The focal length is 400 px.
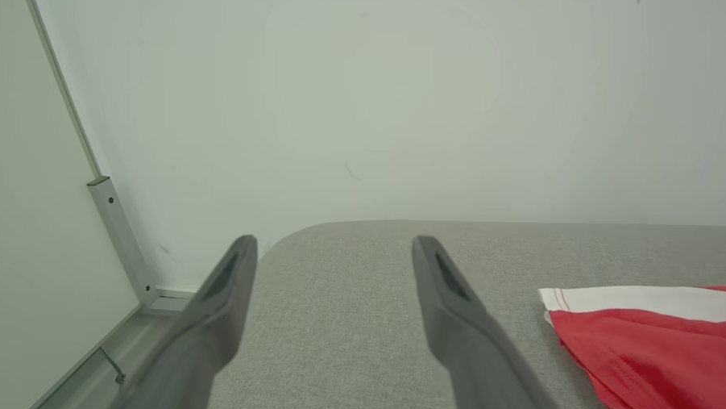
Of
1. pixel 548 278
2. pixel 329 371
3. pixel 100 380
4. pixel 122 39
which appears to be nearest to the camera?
pixel 329 371

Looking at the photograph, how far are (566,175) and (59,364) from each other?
2.931ft

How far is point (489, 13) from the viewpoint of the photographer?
20.56 inches

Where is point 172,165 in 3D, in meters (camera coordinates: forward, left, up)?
(0.717, 0.363, 0.073)

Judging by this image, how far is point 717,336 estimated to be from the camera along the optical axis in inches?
10.20

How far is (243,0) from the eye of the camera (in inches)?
22.30

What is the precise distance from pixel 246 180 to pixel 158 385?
66.8cm

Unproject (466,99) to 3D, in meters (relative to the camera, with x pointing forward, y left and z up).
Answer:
(0.574, -0.146, 0.149)

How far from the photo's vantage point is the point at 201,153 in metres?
0.693

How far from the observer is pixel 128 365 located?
75.7cm

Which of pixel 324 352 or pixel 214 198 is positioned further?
pixel 214 198

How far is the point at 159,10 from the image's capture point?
0.591 m

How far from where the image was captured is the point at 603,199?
0.597 meters

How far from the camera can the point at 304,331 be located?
336mm

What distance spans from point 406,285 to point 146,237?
674mm

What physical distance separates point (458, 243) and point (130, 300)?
70.8cm

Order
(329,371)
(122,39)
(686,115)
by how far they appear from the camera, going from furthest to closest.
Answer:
(122,39) > (686,115) > (329,371)

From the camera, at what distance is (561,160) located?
0.584 meters

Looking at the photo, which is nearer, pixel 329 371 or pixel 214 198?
pixel 329 371

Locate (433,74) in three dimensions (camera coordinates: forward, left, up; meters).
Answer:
(0.567, -0.099, 0.184)

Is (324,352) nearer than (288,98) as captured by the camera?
Yes

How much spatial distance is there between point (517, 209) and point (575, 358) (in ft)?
1.302

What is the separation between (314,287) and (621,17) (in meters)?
0.494
